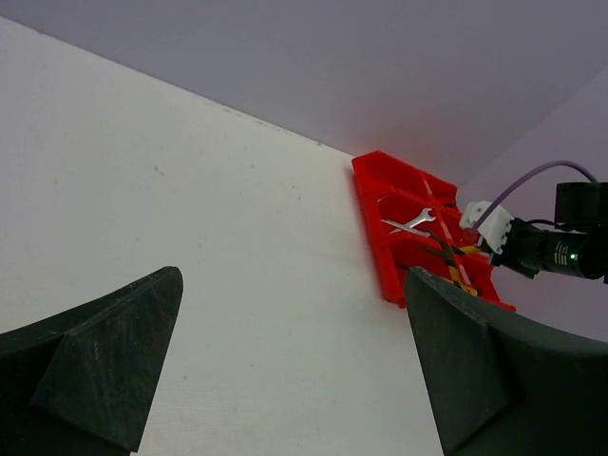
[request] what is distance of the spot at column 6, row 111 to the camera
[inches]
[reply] 19.2 in
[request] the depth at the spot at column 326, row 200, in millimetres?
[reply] 761 mm
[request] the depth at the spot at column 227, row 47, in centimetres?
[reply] 66.2 cm
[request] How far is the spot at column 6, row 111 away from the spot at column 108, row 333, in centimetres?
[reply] 55.5 cm
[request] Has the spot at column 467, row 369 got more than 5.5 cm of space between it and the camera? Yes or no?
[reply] yes
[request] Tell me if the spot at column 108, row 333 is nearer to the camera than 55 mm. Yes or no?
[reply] no
